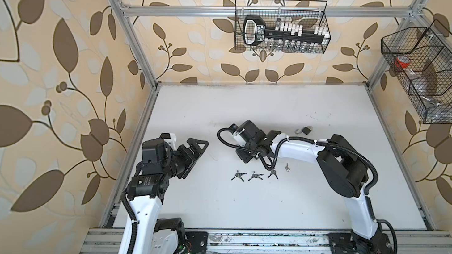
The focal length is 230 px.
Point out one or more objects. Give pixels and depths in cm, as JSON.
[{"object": "red capped item in basket", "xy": [402, 61], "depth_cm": 89.1}, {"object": "black tool set in basket", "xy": [256, 31], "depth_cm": 85.8}, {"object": "aluminium frame", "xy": [127, 13], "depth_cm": 93.7}]
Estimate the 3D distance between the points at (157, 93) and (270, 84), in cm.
61.2
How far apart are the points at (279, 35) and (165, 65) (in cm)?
64.7
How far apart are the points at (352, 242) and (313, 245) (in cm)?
12.4
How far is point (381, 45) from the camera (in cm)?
88.2
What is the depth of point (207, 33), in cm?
103.4
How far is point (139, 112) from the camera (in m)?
1.165
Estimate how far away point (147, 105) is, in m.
1.208
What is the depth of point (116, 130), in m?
0.947
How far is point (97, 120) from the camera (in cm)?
82.9
